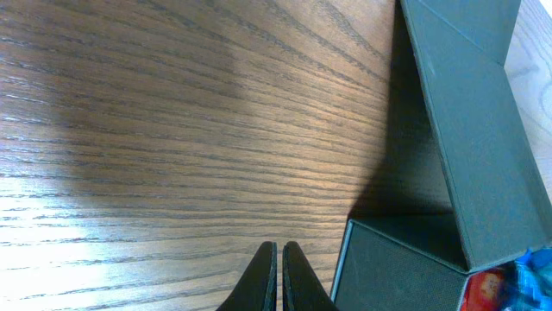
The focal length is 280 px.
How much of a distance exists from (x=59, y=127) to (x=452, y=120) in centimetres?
20.6

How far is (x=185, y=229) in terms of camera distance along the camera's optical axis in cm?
14.0

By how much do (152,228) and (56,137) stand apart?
5.4 centimetres

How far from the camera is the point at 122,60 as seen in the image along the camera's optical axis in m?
0.112

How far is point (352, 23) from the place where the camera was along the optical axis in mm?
175

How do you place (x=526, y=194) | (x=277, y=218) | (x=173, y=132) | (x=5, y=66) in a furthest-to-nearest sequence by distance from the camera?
(x=526, y=194) > (x=277, y=218) > (x=173, y=132) > (x=5, y=66)

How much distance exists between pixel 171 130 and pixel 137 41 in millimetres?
39

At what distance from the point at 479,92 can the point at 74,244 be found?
28.4 centimetres

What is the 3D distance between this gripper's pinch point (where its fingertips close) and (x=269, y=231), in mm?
75

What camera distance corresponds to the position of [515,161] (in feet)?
0.757

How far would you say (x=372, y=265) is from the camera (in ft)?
0.622

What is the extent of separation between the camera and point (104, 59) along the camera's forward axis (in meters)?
0.108

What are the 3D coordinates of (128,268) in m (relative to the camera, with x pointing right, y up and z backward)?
(-0.069, -0.052, -0.128)

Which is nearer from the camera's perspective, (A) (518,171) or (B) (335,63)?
(B) (335,63)

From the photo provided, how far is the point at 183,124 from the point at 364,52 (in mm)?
128

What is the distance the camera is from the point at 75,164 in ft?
0.359

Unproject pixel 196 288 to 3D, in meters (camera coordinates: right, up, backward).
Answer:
(-0.044, -0.071, -0.149)

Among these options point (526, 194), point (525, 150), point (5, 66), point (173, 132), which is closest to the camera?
point (5, 66)

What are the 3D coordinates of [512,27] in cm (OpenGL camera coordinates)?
(25.4, 14.0, -30.1)

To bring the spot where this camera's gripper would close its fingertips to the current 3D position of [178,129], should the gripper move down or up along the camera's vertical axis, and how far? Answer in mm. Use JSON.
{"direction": "up", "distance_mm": 46}

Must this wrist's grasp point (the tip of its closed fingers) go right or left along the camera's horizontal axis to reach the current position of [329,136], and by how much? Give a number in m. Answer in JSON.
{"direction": "right", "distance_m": 0.034}

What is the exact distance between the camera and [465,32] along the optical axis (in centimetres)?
23.8

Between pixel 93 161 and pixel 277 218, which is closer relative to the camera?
pixel 93 161

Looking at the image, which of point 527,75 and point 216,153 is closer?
point 216,153

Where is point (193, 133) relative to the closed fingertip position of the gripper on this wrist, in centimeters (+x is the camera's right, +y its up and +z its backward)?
(-3.9, 4.4, -3.8)

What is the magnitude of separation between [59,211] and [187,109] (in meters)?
0.065

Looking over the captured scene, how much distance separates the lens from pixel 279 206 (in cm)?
17.0
